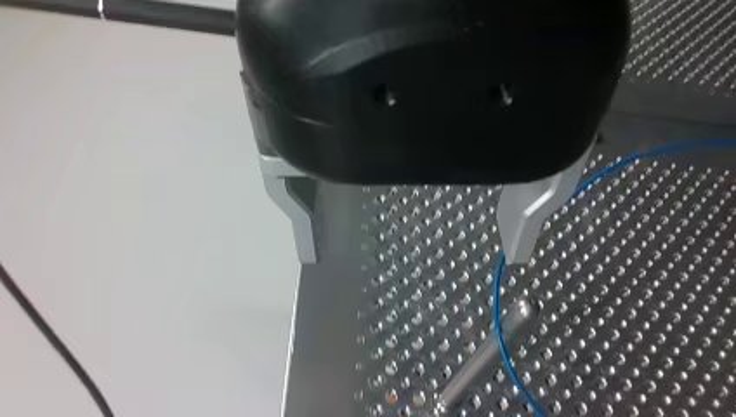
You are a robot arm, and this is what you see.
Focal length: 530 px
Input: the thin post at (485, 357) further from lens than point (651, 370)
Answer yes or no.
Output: No
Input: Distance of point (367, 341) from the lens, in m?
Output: About 0.393 meters
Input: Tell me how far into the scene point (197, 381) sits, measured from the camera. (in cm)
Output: About 36.2 centimeters
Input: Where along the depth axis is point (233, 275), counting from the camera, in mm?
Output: About 412 millimeters
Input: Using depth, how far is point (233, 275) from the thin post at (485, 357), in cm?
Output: About 21.1 centimeters
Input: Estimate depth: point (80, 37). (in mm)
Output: About 571 millimeters
